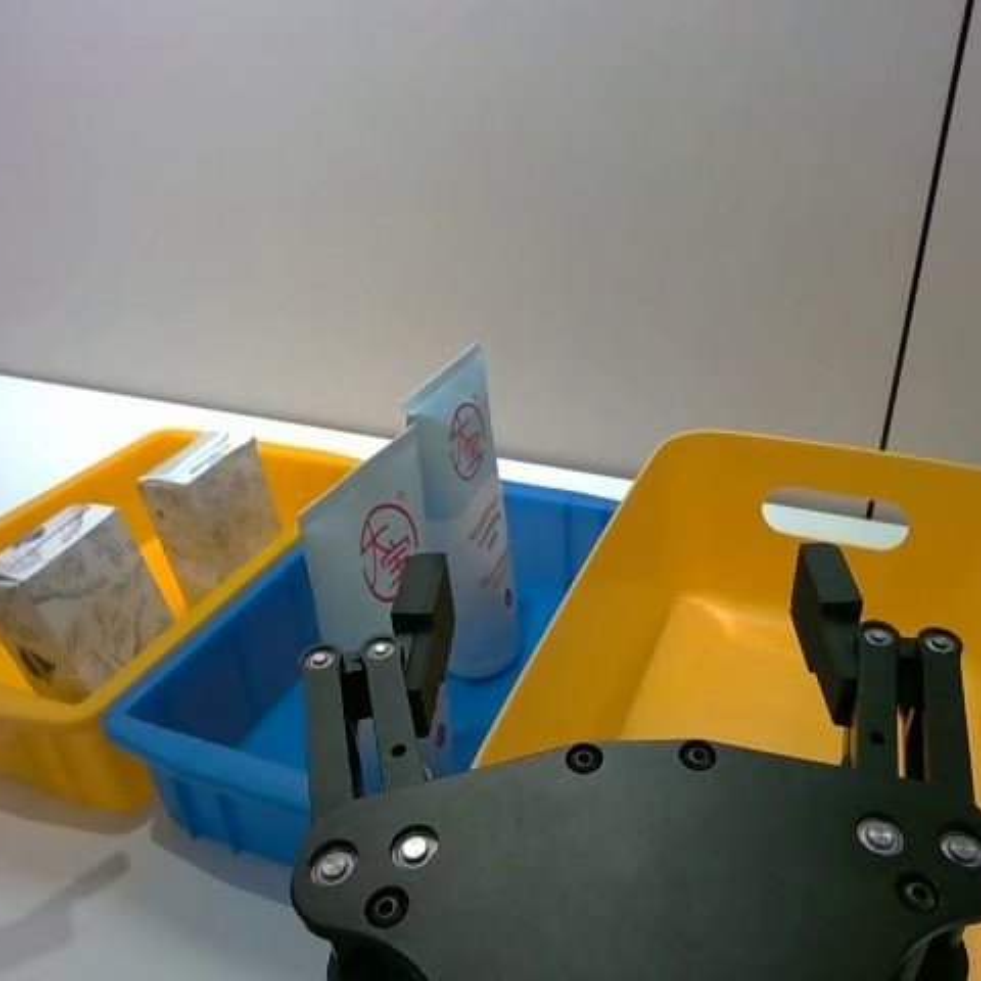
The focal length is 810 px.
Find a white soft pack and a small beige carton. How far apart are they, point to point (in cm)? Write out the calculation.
White soft pack: at (68, 589), depth ≈ 35.7 cm
Small beige carton: at (207, 514), depth ≈ 43.6 cm
Offset across the image ≈ 4.0 cm
Depth offset = 43.6 − 35.7 = 7.9 cm
Total distance = √(offset across the image² + depth offset²) = √(4.0² + 7.9²) = 8.9 cm
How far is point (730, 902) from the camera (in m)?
0.101
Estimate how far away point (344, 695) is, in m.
0.151
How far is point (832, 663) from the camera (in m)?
0.158
